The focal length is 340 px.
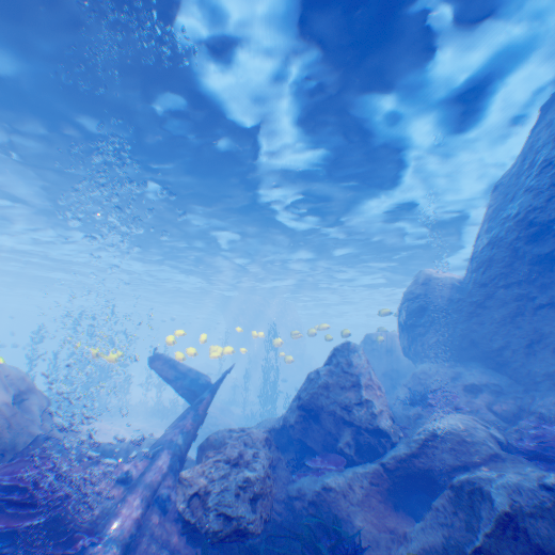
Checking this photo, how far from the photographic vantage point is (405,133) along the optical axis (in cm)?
1271

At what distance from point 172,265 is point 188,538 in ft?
88.4

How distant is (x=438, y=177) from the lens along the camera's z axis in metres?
15.3

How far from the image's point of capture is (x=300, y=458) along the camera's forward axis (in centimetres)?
1012

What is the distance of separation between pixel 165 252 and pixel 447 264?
73.8 ft

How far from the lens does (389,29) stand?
901 cm

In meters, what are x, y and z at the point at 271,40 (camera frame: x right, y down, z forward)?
(-0.16, -6.22, 9.45)

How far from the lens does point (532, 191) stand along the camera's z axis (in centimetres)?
989

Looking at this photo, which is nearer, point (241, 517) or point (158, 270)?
point (241, 517)

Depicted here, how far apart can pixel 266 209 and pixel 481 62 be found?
11.6m

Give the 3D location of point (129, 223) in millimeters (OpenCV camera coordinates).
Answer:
(-9609, -3428, 22384)

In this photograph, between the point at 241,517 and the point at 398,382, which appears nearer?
the point at 241,517

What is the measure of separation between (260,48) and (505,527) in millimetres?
11719

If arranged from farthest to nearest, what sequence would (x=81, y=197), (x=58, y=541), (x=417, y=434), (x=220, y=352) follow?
(x=81, y=197)
(x=220, y=352)
(x=417, y=434)
(x=58, y=541)

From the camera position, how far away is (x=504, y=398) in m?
9.83

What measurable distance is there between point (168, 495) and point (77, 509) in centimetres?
178

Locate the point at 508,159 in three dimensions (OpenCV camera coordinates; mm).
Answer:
(9065, -4574, 13840)

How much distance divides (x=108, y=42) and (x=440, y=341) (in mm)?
14026

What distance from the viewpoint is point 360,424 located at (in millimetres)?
9126

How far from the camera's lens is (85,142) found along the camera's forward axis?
14.2 m

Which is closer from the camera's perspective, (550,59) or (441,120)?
(550,59)

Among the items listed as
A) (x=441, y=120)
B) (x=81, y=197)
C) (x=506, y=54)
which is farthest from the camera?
(x=81, y=197)

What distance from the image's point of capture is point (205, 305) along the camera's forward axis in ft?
179
